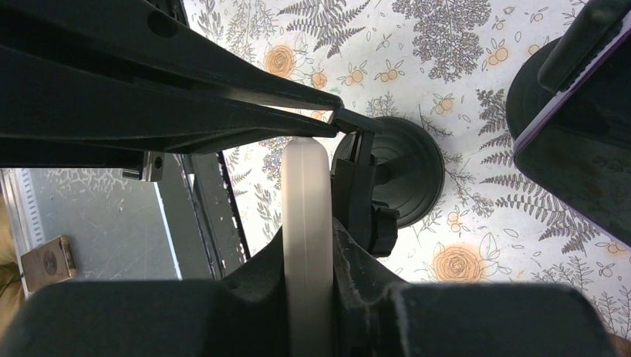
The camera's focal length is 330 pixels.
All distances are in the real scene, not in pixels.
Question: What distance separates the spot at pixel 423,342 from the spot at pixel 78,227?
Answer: ~27.5 inches

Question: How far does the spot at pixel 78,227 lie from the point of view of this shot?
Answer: ~22.9 inches

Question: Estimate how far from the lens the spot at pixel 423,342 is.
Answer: ~1.2 inches

